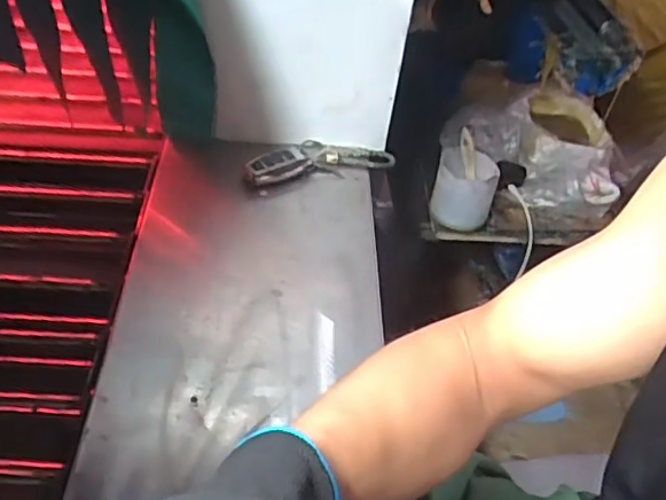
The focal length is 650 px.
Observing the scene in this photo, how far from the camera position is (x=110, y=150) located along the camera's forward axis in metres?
0.85

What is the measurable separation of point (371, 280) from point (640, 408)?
1.052ft

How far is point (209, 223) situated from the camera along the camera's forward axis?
0.65 meters

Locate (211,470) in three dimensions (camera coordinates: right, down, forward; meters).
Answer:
(-0.090, 0.164, 0.478)

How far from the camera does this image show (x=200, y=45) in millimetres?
676

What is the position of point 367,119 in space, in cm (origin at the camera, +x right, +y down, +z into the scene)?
(4.1, -15.7, 79.0)

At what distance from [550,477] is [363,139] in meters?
0.46

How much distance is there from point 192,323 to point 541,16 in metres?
0.84

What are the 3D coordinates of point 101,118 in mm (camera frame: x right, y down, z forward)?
(-321, -182, 886)

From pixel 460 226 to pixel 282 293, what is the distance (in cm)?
48.1

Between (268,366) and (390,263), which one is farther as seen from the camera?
(390,263)

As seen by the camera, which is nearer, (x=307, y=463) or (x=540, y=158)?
(x=307, y=463)

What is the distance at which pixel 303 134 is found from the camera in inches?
32.13

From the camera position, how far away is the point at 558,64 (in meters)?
1.09

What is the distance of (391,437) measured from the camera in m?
0.35

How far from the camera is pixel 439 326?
0.43m

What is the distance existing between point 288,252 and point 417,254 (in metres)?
0.79

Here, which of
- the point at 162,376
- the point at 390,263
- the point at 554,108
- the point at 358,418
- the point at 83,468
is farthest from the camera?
the point at 390,263

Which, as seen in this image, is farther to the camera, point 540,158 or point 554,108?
point 554,108

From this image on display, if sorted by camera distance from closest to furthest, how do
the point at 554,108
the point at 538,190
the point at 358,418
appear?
the point at 358,418, the point at 538,190, the point at 554,108

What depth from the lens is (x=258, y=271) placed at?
610 millimetres

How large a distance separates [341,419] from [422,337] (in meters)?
0.11

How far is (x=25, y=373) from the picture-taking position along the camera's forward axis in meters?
0.75
